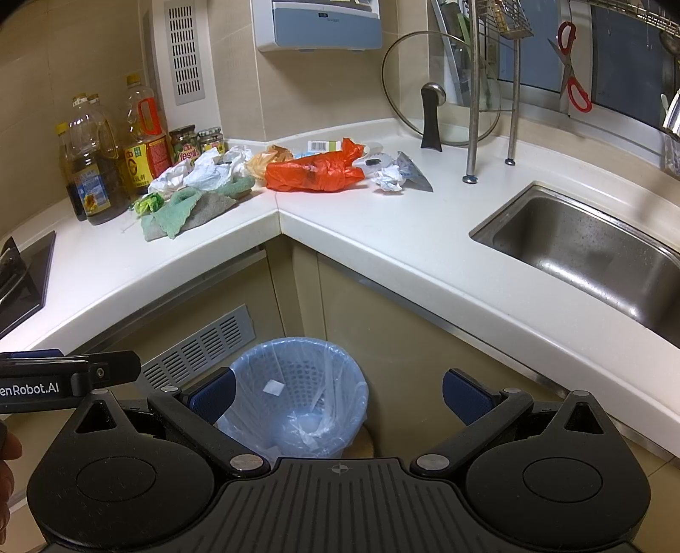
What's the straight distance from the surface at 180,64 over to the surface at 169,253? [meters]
Around 0.556 m

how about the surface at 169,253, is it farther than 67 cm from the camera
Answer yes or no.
No

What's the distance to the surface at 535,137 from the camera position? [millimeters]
Around 592 mm

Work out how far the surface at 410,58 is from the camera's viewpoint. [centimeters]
Around 70.5 cm

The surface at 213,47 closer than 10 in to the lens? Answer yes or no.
No

